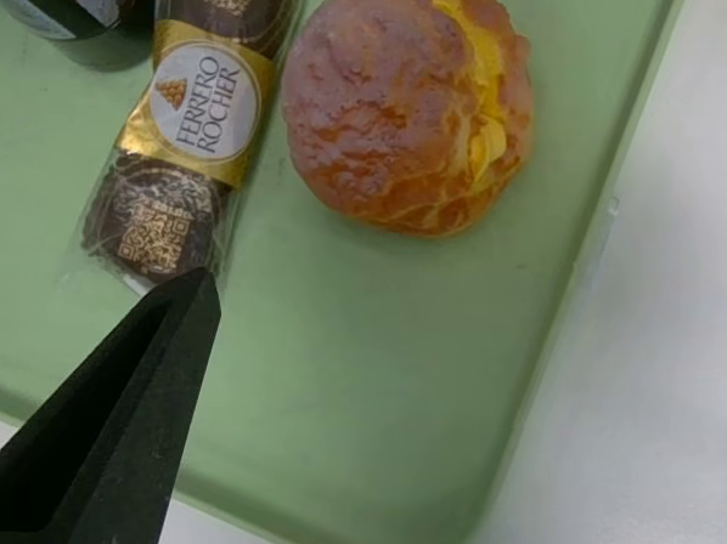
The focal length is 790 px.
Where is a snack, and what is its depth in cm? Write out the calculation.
Position in the image: (406, 97)
Endpoints: (281, 107), (531, 107)
Apparent span = 531 - 281 = 250 px
Real span ≈ 7.2 cm
Distance = focal length × real span / apparent span = 790 × 7.2 / 250 = 22.8 cm
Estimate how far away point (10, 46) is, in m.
0.29
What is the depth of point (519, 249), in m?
0.26
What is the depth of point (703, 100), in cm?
25.6
